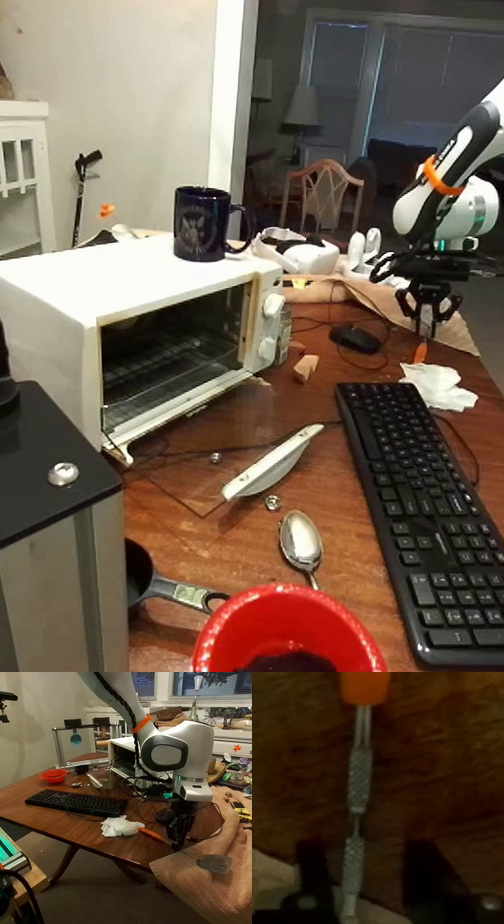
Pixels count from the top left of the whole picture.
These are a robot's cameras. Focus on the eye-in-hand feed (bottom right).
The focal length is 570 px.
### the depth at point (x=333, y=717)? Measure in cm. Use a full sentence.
Looking through the camera, point (x=333, y=717) is about 16.4 cm away.

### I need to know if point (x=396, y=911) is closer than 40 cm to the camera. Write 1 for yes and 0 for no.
1

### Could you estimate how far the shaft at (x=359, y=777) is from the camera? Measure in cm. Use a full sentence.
The distance between the lens and the shaft at (x=359, y=777) is 16.4 cm.

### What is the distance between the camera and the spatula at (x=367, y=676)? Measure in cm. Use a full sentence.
The spatula at (x=367, y=676) appears at a camera distance of 14.8 cm.

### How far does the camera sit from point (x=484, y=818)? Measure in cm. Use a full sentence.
The camera is separated from point (x=484, y=818) by 17.6 cm.

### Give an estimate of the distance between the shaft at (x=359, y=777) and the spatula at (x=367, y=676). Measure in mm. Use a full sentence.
A straight line from the shaft at (x=359, y=777) to the spatula at (x=367, y=676) would be 30 mm long.

